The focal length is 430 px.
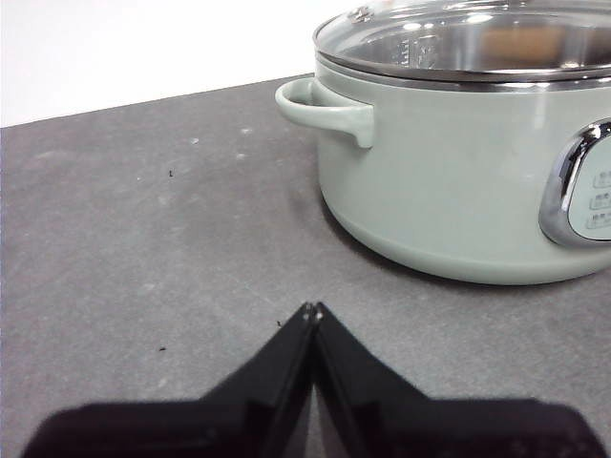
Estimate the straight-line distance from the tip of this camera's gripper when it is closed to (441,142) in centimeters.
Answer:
13.0

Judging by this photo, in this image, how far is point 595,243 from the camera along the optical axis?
0.230 meters

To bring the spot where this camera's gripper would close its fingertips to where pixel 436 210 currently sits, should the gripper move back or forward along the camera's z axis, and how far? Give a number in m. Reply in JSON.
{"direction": "forward", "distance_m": 0.109}

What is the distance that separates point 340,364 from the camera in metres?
0.092

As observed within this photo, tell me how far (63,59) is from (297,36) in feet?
1.155

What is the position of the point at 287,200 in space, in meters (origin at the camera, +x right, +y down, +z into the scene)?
(-0.023, -0.026, 0.398)

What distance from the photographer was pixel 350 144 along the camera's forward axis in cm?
26.0

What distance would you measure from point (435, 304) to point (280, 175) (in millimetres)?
225

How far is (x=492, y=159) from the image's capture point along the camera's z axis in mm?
215

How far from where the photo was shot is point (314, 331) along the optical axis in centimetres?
11.1

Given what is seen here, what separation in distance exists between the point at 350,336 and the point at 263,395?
0.033 m

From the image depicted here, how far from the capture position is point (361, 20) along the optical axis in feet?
1.129

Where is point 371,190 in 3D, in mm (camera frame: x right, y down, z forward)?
(36, -24, 264)

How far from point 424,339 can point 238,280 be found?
5.37 inches

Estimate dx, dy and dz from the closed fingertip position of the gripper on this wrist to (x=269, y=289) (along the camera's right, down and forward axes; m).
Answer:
(-0.030, 0.015, 0.170)

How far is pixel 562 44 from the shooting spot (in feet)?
1.157

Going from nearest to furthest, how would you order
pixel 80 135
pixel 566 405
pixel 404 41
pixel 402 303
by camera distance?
pixel 566 405, pixel 402 303, pixel 404 41, pixel 80 135

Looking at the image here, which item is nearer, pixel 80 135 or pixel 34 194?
pixel 34 194

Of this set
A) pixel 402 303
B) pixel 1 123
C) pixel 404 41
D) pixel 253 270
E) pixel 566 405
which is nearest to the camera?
pixel 566 405

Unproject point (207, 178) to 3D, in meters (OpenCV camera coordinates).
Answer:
(-0.109, -0.053, 0.449)

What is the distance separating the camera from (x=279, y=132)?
0.532 metres

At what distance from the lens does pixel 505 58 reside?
1.223ft

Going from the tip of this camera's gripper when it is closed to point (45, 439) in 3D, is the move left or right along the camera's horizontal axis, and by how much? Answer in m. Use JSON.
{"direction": "left", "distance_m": 0.032}

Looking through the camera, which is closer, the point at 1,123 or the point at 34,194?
the point at 34,194

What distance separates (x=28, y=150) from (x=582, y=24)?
0.623m

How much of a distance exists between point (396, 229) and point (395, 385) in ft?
0.616

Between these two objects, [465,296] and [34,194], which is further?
[34,194]
